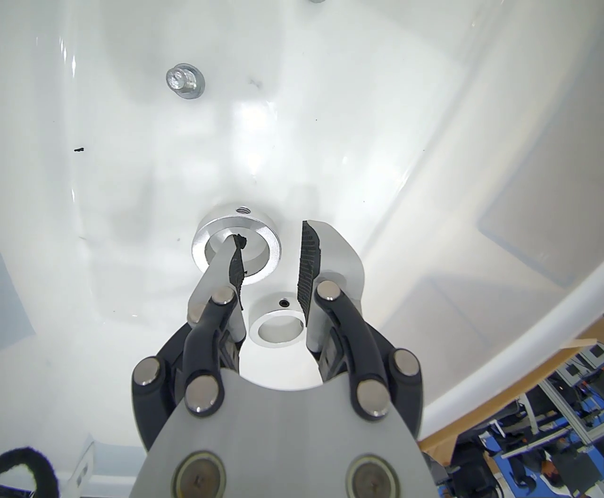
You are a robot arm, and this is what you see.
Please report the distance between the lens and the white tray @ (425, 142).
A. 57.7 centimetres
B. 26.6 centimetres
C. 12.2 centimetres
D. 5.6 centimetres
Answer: C. 12.2 centimetres
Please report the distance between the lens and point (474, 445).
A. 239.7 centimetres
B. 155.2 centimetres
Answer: A. 239.7 centimetres
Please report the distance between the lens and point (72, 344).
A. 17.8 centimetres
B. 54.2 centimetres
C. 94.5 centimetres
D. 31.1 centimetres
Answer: A. 17.8 centimetres
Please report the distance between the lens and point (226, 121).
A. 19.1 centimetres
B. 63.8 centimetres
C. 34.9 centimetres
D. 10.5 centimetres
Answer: D. 10.5 centimetres
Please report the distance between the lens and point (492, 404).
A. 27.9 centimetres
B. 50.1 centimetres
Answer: A. 27.9 centimetres
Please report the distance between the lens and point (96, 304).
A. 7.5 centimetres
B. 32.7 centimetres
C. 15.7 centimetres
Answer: C. 15.7 centimetres
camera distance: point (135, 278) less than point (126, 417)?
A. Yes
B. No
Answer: A. Yes
